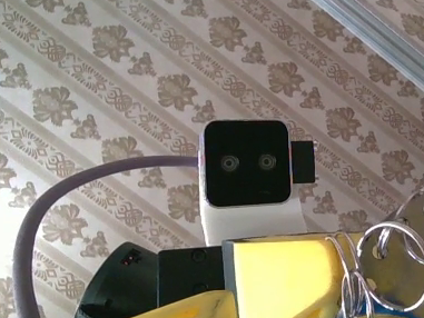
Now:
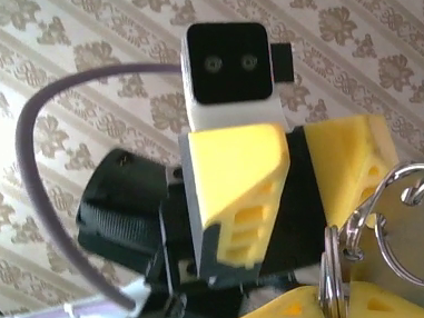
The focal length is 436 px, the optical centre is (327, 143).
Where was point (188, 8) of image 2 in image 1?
[208, 107]
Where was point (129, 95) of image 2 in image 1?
[149, 185]
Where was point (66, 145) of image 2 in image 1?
[84, 232]
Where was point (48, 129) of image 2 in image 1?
[69, 217]
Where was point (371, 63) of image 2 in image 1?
[374, 158]
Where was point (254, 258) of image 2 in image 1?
moved
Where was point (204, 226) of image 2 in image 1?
moved
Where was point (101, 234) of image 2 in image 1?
moved
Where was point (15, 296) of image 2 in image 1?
out of view
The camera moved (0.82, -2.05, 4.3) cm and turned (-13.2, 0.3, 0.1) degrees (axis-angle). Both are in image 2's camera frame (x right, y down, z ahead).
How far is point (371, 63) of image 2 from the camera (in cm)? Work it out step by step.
Match in image 1: (374, 158)
Lens distortion: small
Corrected for the turn = (374, 158) rotated by (13.2, -0.3, -0.1) degrees = (372, 56)
Parallax in y = 56 − 63 = -7 px, too small to triangulate
Estimated depth ≈ 77.5 cm
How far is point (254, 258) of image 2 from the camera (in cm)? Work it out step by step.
Match in image 1: it moved, so can't triangulate
Estimated depth ≈ 16.7 cm
